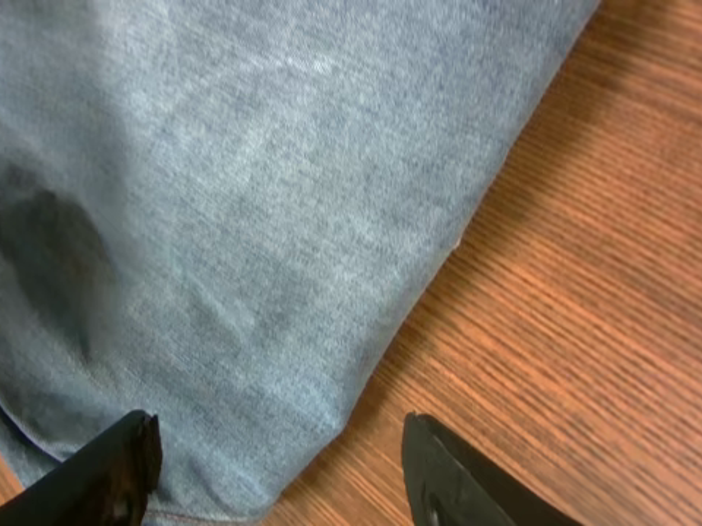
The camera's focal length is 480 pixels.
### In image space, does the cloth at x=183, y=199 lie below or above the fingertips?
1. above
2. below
1

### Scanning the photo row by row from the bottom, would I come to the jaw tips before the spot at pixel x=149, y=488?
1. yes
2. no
2

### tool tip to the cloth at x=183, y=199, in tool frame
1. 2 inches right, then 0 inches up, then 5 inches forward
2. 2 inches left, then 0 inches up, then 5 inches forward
2

